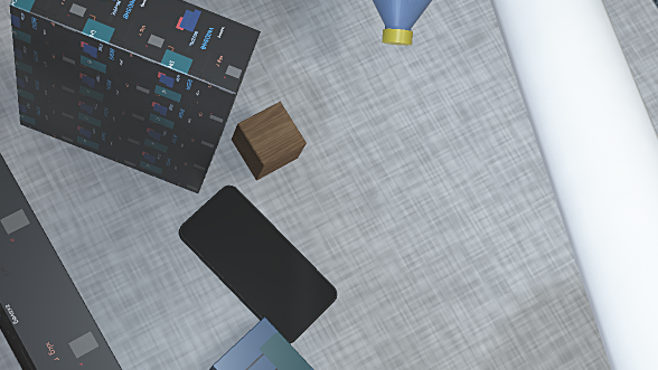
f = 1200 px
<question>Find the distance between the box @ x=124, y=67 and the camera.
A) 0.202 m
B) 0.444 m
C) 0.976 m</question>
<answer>C) 0.976 m</answer>
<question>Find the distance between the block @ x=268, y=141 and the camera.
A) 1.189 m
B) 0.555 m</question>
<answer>A) 1.189 m</answer>
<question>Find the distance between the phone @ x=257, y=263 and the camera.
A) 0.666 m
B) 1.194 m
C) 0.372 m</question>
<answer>B) 1.194 m</answer>
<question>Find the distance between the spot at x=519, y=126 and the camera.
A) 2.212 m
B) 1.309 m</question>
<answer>B) 1.309 m</answer>
